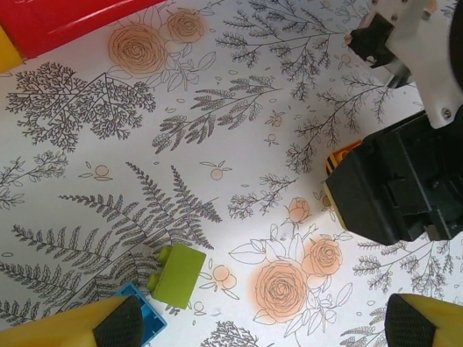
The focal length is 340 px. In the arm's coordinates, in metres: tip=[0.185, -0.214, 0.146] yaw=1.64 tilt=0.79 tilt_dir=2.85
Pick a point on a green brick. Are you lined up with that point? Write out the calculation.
Green brick: pixel (173, 288)
Where the gripper would land if lowered vertically: (191, 294)
Gap right in the picture ≈ -0.015 m
Gap up in the picture ≈ 0.005 m
Picture right, in the arm's axes = (cos(yaw), sin(yaw)) = (cos(1.64), sin(1.64)) = (-0.069, 0.998)
Picture up, in the arm's axes = (-sin(yaw), cos(yaw)) = (-0.998, -0.069)
Move = gap right × picture right + gap up × picture up = -0.015 × (-0.069, 0.998) + 0.005 × (-0.998, -0.069) = (-0.004, -0.015) m
Goal = tip + move = (0.185, -0.214) + (-0.004, -0.015) = (0.181, -0.229) m
Length of the move = √((-0.004)² + (-0.015)²) = 0.016 m
Lined up (within 0.02 m)? 0.016 < 0.02, so yes
